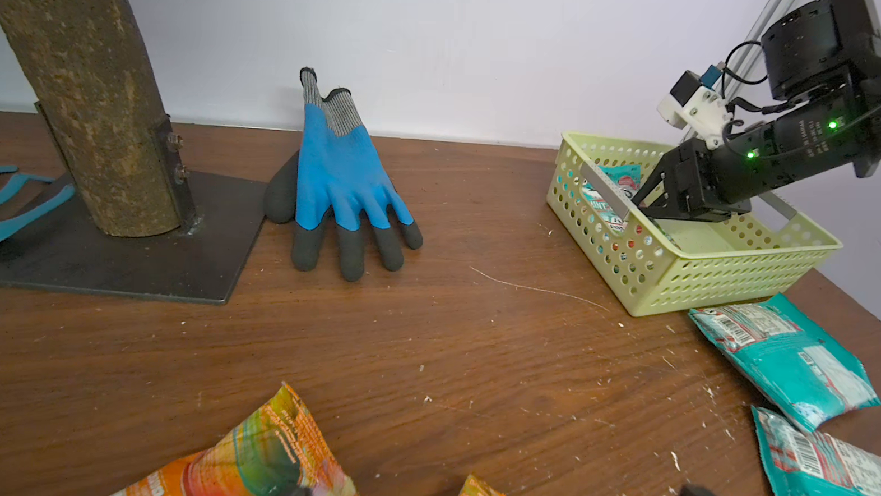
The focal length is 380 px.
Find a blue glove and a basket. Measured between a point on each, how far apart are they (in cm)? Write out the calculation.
Blue glove: at (334, 176), depth ~ 34.5 cm
Basket: at (675, 265), depth ~ 32.6 cm
Difference in the image plane ~ 31.1 cm
Depth difference = 34.5 - 32.6 = 1.9 cm
Distance = sqrt(difference in the image plane**2 + depth difference**2) = sqrt(31.1**2 + 1.9**2) = 31.2 cm
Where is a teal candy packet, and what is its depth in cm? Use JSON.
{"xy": [794, 361], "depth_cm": 35.3}
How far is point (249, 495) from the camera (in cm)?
17.4
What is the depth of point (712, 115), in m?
0.39
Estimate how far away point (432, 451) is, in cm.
23.2
